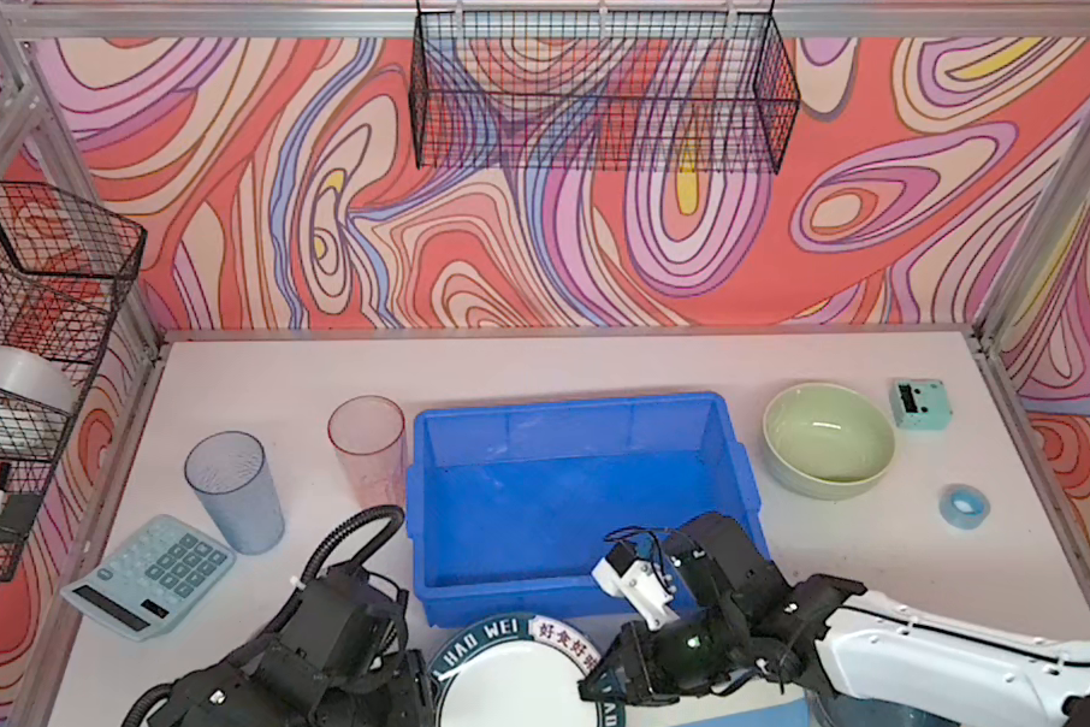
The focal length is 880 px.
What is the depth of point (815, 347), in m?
1.260
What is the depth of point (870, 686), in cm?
60.3
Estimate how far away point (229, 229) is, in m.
1.148
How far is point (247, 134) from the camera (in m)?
1.045
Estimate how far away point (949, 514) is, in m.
1.045
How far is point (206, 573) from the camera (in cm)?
97.5
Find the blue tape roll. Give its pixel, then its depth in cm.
(957, 518), 104.3 cm
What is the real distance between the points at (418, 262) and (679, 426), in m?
0.418
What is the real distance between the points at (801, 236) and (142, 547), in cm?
90.9
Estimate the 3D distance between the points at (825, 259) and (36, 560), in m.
1.054
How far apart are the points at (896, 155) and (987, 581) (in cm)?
52.2
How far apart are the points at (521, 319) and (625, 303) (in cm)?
15.0
